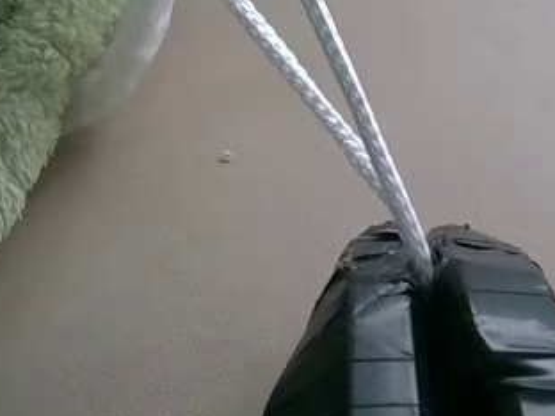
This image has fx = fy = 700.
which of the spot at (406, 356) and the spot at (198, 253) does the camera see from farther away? the spot at (198, 253)
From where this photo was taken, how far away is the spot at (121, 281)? 5.2 inches
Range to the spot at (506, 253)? 3.6 inches
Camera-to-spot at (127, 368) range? 4.8 inches
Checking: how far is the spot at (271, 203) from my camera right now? 5.6 inches
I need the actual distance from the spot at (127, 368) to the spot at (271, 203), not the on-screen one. 1.6 inches
